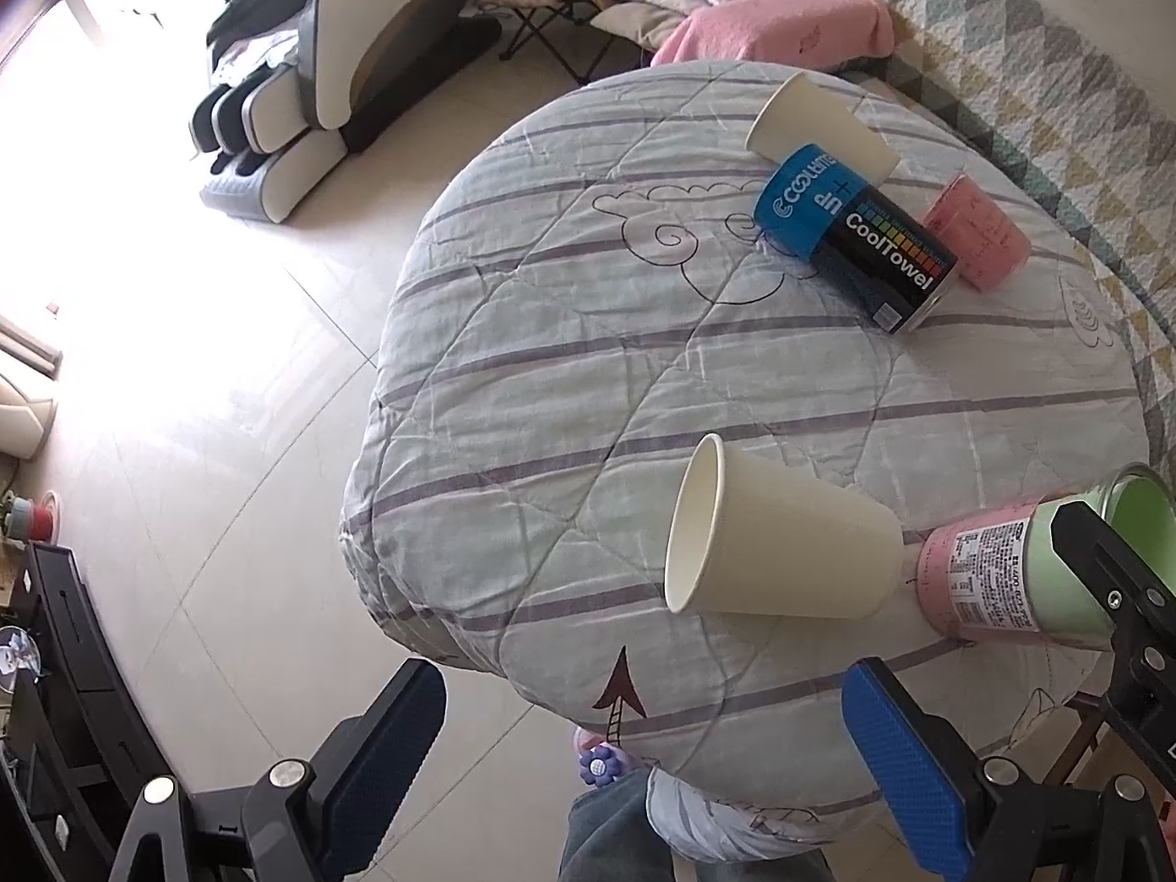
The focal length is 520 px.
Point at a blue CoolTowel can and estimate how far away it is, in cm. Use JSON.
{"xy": [818, 208], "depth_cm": 22.8}
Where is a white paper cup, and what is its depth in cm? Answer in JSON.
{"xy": [761, 536], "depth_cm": 17.9}
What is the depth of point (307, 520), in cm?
95.7
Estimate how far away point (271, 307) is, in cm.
105.8
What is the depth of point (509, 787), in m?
0.87
